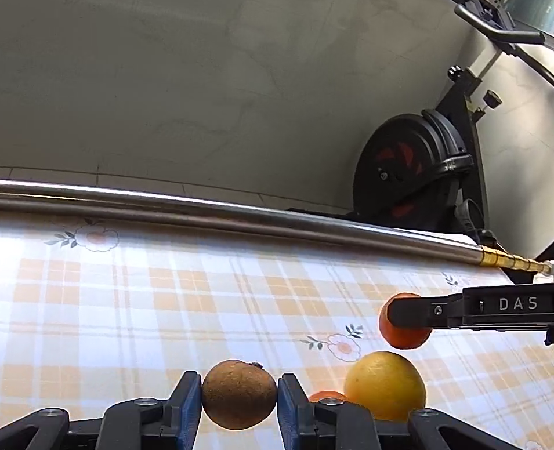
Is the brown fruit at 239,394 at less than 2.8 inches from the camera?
no

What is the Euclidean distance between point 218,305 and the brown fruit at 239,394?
My estimate is 8.1 inches.

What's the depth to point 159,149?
I'd estimate 54.6 inches.

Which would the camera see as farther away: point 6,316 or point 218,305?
Farther: point 218,305

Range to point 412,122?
The depth is 52.4 inches.

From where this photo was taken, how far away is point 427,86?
Point 427,86 sits about 61.7 inches away.

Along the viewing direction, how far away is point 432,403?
12.6 inches from the camera.

